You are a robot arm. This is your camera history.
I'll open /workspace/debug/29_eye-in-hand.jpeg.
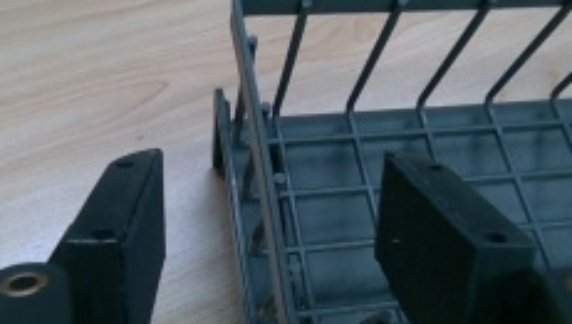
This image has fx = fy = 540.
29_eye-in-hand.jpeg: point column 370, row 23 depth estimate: 28.3 centimetres.
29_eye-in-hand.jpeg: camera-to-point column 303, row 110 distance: 25.1 centimetres.
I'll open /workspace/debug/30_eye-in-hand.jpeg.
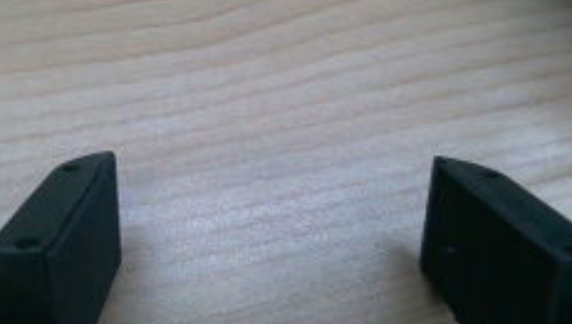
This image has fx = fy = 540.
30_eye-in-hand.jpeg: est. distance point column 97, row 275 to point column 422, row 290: 6.5 centimetres.
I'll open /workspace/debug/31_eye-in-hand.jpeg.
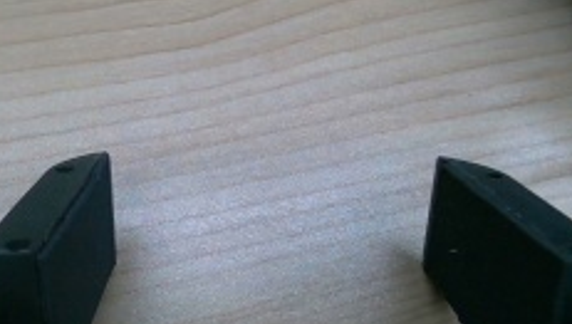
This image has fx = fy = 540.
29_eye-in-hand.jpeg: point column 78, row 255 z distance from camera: 7.2 centimetres.
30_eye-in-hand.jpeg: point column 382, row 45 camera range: 14.3 centimetres.
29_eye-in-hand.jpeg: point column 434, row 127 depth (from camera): 23.8 centimetres.
